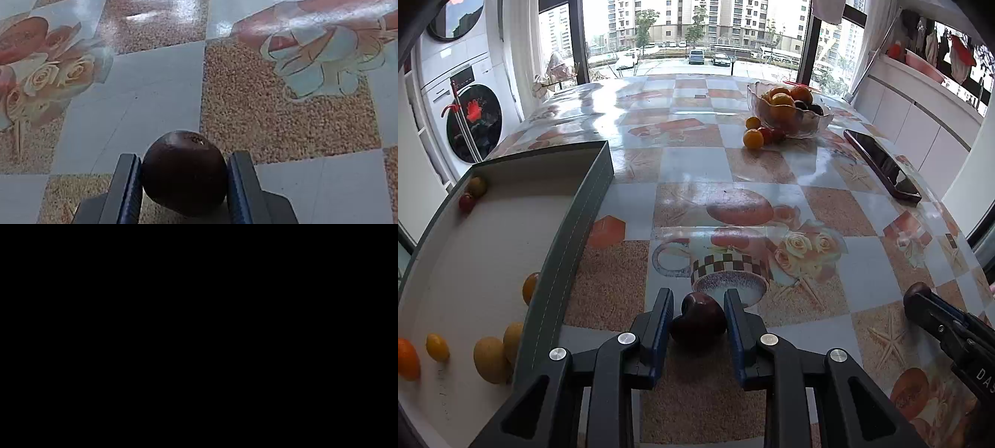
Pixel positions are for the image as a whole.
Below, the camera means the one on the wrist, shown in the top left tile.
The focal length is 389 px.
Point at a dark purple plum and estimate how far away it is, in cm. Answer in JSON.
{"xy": [184, 173], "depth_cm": 11.1}
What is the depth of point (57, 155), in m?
0.163
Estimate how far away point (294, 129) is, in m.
0.134
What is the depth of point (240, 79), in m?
0.157
